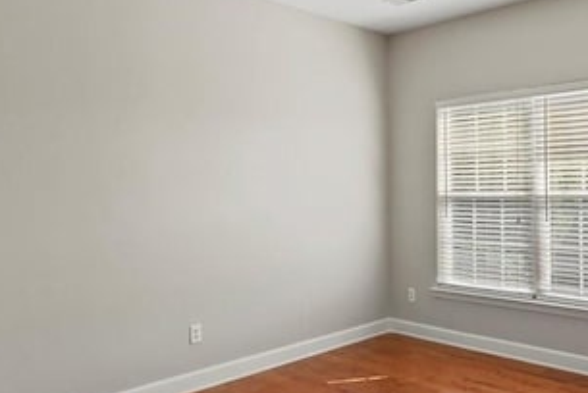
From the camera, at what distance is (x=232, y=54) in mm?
4156

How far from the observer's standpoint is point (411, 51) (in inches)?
193

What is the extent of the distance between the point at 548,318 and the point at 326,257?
1786 millimetres

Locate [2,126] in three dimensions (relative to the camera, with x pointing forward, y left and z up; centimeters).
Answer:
(331, 145, 37)

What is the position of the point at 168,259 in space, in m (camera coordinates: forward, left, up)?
(3.88, 0.75, -0.39)

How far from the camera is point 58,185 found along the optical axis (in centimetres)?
348

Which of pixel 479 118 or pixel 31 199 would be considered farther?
pixel 479 118

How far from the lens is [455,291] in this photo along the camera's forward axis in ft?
14.9

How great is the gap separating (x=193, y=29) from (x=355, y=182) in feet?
5.92

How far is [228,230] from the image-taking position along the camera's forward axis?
4.16 m

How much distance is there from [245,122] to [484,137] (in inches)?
72.2

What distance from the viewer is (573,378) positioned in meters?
3.60

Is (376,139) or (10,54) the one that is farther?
(376,139)

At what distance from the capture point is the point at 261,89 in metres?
4.31

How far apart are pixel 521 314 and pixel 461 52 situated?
2.12 metres

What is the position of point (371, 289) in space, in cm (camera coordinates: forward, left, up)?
(503, -70, -82)

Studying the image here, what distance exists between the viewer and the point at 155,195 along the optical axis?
12.5 ft

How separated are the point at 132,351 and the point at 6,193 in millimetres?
1157

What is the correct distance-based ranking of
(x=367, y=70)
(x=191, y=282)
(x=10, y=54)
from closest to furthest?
(x=10, y=54), (x=191, y=282), (x=367, y=70)

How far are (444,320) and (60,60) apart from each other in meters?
3.30

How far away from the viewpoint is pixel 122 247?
3.70 metres

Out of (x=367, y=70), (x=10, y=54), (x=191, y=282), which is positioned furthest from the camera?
(x=367, y=70)

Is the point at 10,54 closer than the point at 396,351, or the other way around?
the point at 10,54
